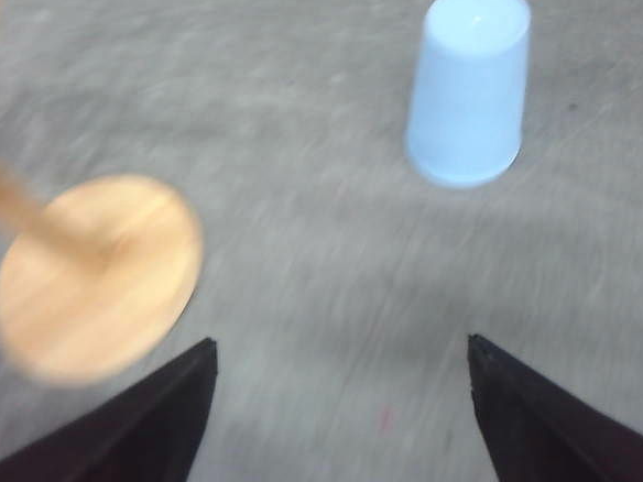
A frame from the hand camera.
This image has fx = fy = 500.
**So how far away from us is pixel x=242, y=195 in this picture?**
38.2 centimeters

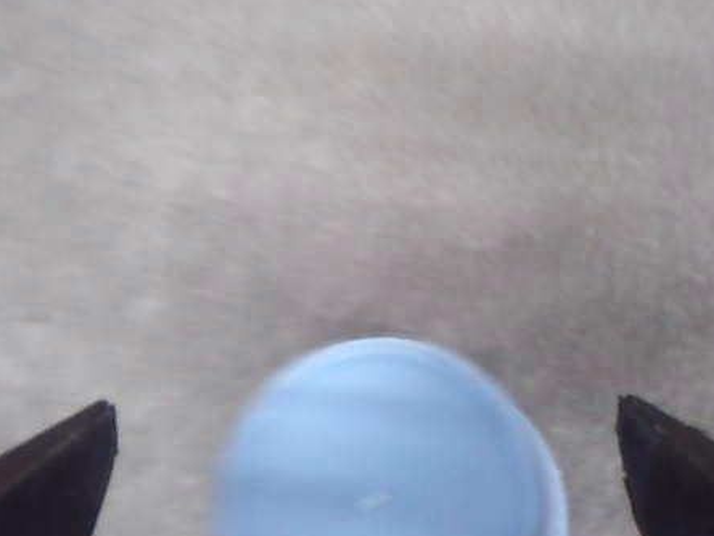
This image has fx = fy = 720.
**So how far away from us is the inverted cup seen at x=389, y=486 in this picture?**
12.3 centimeters

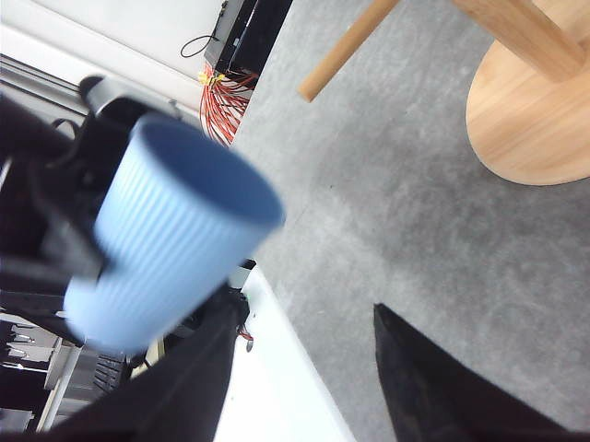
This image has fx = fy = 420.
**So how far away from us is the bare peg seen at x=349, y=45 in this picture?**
20.6 centimeters

